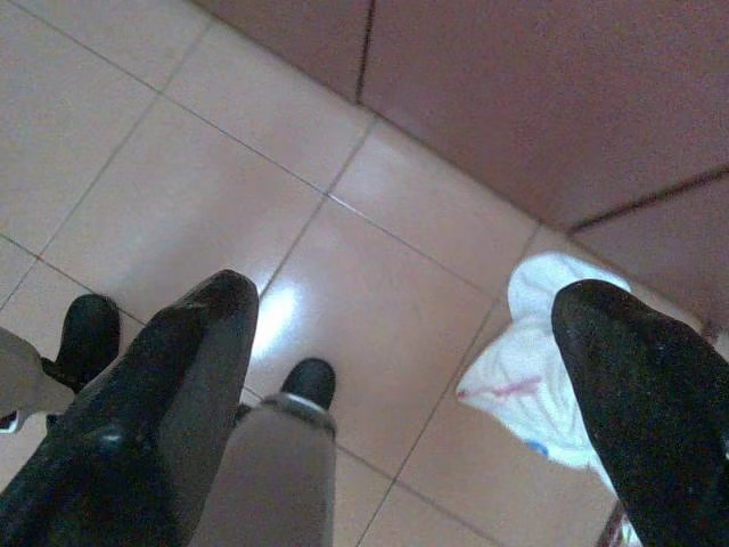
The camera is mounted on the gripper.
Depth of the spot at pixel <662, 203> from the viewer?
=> 47.3 cm.
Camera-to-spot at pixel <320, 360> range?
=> The camera is 65.9 cm from the spot at pixel <320, 360>.
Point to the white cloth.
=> <537, 364>
